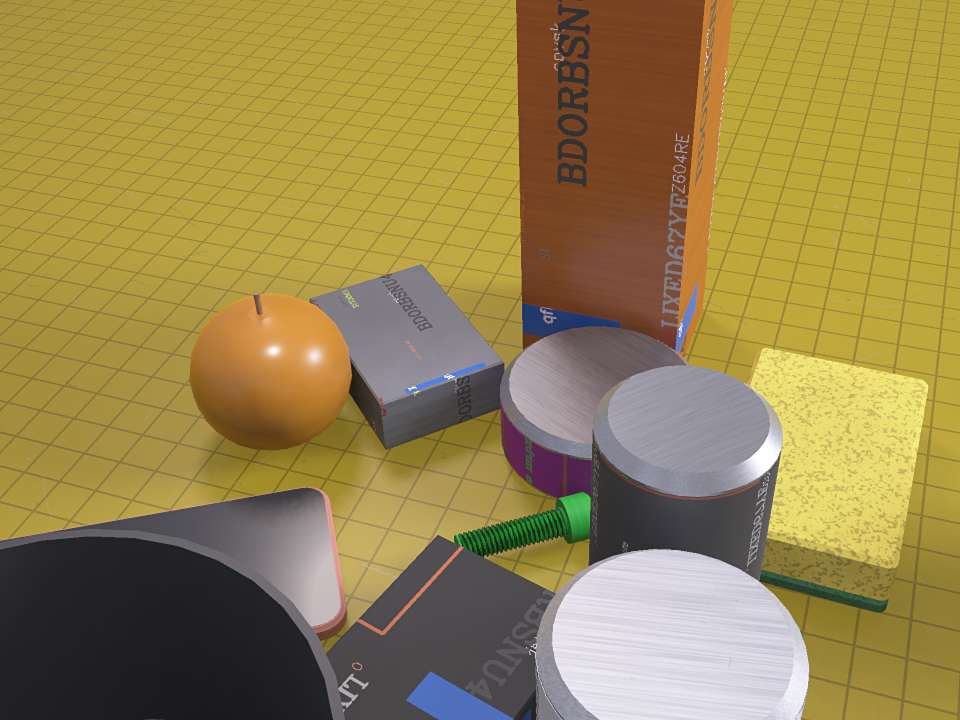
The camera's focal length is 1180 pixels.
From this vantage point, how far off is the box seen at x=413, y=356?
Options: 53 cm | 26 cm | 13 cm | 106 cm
53 cm
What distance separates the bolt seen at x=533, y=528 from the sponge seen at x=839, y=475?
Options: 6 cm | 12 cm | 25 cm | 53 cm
12 cm
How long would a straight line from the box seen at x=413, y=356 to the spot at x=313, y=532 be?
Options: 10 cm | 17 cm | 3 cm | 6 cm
10 cm
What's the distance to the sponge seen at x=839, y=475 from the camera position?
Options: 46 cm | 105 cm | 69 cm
46 cm
